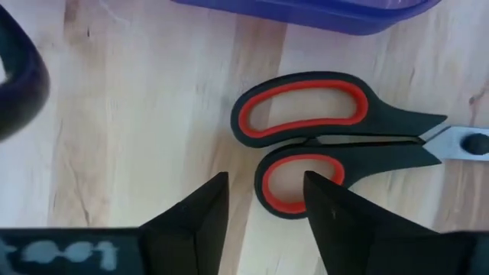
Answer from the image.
Along the approach direction, how far is the red-handled scissors at pixel column 442, row 141 past the fingertips? Measure in millimetres. Roughly is fine.
18 mm.
how much do i slide the jaws over and up or down so they're lined up on the red-handled scissors at pixel column 442, row 141
Measure in millimetres. Roughly is fine.
Right 87 mm / up 13 mm.
Point the gripper at the purple case at pixel column 359, row 17: going by the camera picture, up or down?
Up.
